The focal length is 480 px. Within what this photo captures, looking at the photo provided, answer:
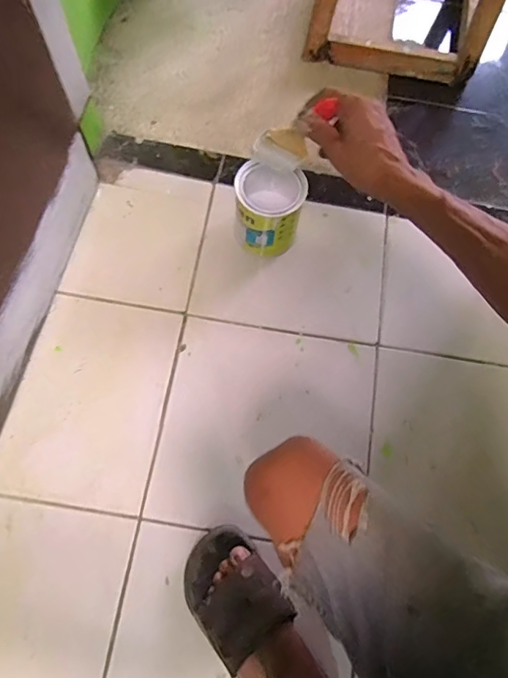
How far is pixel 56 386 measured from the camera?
2.321ft

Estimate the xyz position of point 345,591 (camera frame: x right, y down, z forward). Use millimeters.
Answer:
(79, 218, 412)

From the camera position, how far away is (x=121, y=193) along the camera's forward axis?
0.82 meters

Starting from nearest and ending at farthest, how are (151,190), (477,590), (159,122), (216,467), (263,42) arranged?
(477,590) < (216,467) < (151,190) < (159,122) < (263,42)

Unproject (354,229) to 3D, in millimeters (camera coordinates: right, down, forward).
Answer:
(171, -186, 812)

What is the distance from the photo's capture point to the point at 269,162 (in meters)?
0.61

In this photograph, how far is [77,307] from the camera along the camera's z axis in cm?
74.3

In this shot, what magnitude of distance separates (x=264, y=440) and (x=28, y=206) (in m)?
0.47

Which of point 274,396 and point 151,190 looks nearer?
point 274,396

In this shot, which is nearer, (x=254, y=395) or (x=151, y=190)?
(x=254, y=395)

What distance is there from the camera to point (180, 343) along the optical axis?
0.73 m

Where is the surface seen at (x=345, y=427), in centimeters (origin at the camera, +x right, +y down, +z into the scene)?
(13.7, 13.3, 71.6)

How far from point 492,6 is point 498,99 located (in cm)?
19.0

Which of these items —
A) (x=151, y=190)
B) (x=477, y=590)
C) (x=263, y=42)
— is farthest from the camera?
(x=263, y=42)

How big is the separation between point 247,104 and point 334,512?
805 millimetres

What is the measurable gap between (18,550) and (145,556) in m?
0.17

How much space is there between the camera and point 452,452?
714 mm

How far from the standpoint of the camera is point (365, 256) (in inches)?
31.92

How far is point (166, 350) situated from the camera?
0.73 meters

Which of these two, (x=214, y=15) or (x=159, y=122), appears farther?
(x=214, y=15)

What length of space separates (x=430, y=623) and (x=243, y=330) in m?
0.46

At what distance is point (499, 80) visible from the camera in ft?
3.33

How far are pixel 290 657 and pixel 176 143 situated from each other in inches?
32.57
